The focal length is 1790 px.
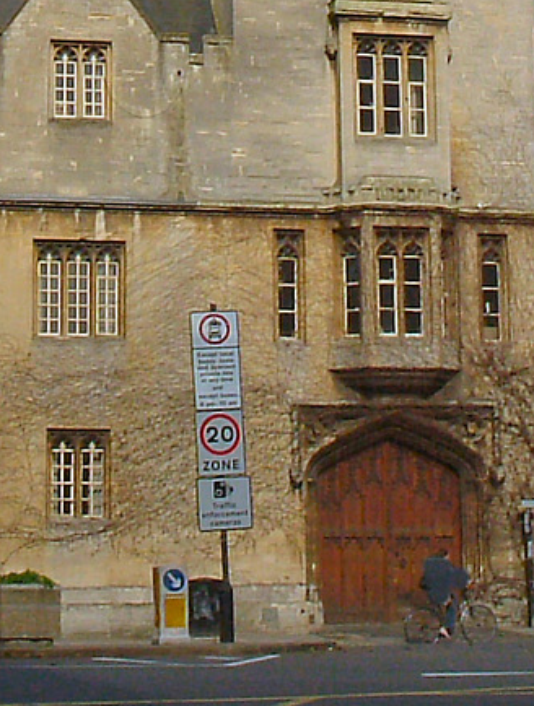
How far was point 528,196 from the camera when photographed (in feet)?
110

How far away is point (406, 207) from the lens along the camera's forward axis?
32347 millimetres

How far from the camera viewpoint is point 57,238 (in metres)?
31.9

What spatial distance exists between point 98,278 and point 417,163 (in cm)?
621

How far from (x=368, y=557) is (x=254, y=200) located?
675 centimetres

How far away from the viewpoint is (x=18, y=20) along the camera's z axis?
1268 inches

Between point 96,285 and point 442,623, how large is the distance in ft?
30.6

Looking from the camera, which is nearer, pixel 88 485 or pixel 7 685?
pixel 7 685

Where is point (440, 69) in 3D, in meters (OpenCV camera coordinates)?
(3.20, -5.24, 32.96)

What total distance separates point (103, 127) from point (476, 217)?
709cm

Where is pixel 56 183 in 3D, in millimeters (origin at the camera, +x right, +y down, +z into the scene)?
(-3750, -3027, 31915)

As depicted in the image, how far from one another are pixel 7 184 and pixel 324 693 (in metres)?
16.3

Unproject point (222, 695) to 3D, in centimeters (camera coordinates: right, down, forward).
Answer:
(-44, 336, 1769)

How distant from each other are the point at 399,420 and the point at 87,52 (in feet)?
28.6

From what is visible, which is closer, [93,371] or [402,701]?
[402,701]

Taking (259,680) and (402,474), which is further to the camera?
(402,474)

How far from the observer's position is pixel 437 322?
3227cm

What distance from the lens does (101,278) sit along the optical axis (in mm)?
32087

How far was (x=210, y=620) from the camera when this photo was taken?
2943 centimetres

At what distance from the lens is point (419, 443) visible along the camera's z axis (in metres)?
32.6

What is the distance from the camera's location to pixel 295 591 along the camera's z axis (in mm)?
31722
